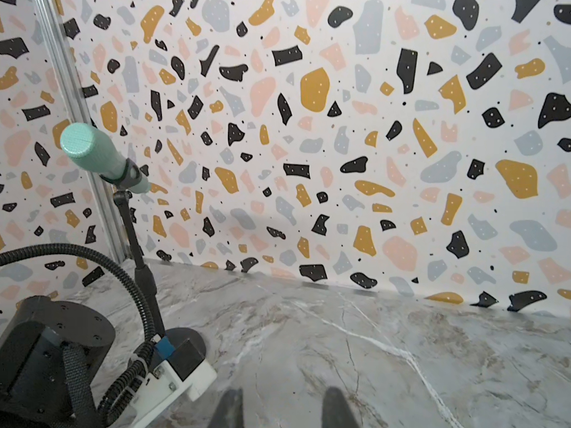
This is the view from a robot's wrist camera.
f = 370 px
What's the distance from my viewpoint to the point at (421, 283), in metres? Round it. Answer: 0.65
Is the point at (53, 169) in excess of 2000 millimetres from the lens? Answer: no
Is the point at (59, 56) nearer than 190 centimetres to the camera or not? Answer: yes
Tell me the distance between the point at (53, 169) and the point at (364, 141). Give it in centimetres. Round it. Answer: 69
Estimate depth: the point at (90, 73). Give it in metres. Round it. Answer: 0.81
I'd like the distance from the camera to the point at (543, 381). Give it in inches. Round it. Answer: 18
